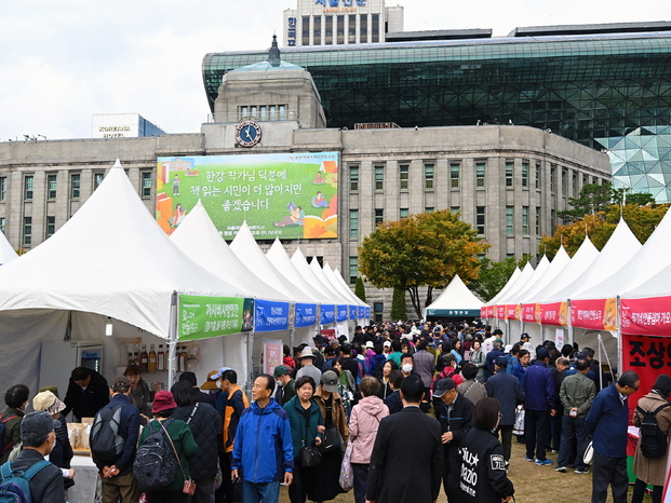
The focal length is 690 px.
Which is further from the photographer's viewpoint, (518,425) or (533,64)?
(533,64)

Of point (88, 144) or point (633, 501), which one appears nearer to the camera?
point (633, 501)

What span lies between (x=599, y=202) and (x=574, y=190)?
7013 millimetres

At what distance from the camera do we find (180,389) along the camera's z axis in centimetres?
634

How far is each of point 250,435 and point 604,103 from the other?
8252 centimetres

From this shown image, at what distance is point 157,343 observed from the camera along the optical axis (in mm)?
10984

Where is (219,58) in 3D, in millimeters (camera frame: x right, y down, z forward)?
(-13269, -22131, 78378)

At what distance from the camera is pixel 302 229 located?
2276 inches

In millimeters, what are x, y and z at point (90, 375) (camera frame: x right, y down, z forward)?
(-2953, 1489, 8193)

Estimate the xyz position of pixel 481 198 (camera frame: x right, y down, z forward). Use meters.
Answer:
(12.78, -4.69, 60.33)

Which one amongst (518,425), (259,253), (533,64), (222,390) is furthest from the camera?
(533,64)

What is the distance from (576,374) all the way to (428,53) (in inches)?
2720

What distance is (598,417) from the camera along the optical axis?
25.4 feet

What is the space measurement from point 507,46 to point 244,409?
7350cm

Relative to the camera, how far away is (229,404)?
303 inches

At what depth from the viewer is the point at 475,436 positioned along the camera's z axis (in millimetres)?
5653

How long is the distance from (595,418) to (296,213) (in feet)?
166

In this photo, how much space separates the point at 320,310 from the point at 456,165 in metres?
44.4

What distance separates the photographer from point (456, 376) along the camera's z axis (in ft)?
33.2

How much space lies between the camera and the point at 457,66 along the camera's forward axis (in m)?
75.0

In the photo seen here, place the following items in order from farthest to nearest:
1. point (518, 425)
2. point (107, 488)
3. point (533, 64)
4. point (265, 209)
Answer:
point (533, 64) → point (265, 209) → point (518, 425) → point (107, 488)

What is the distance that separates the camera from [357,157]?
60393mm

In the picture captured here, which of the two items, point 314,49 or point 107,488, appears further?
point 314,49
